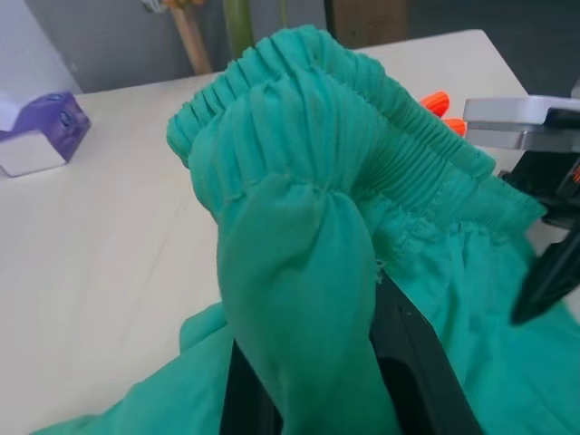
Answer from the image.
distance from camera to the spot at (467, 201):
13.5 cm
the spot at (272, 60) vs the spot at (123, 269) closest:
The spot at (272, 60)
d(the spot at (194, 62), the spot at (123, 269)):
49.1 cm
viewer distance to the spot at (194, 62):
68.4 cm
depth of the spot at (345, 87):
8.0 cm
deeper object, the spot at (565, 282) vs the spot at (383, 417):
The spot at (565, 282)
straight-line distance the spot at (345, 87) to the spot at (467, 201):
8.1 cm
